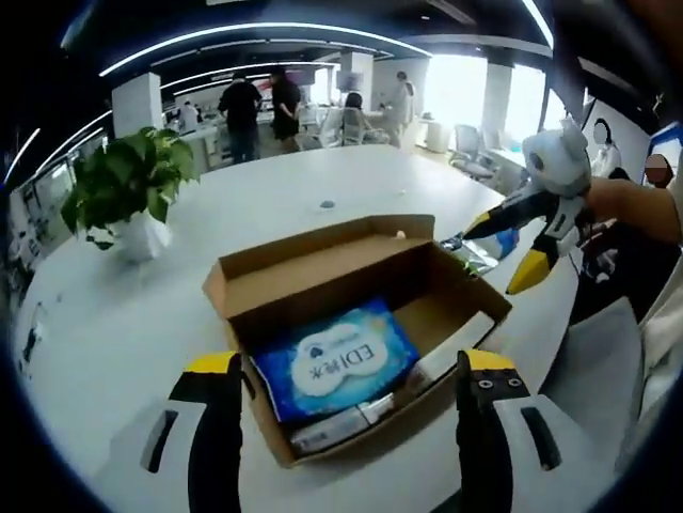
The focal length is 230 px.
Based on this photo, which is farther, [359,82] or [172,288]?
[359,82]

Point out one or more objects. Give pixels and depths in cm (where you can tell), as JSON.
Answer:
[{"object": "blue soft pack", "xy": [336, 363], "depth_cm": 22.6}, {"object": "shoe box", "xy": [352, 321], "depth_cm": 26.8}, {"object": "potted plant", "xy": [128, 192]}, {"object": "white desk", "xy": [171, 321], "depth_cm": 26.9}, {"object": "long white packet", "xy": [459, 347]}]

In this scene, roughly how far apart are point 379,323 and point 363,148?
1063mm

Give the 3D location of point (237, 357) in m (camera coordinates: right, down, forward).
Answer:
(-0.056, 0.051, 0.094)

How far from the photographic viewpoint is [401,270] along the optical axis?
308 mm

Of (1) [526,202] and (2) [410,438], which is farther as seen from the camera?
(1) [526,202]

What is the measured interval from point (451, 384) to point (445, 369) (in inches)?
2.92

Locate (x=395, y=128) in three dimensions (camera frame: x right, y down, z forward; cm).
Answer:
(71.0, -195.8, 307.6)

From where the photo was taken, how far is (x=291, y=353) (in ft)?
0.76

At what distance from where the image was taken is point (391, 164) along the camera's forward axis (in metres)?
0.90

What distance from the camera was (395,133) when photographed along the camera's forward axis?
3137 mm

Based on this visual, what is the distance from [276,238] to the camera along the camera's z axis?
1.478ft

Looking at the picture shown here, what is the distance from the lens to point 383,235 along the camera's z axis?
0.42 metres

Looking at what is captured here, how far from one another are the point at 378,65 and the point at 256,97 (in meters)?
4.89

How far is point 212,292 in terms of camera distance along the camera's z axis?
0.20 metres

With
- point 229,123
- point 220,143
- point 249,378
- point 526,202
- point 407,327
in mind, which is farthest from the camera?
point 220,143

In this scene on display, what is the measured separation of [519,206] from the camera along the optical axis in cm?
21.7

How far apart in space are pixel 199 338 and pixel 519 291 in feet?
1.29
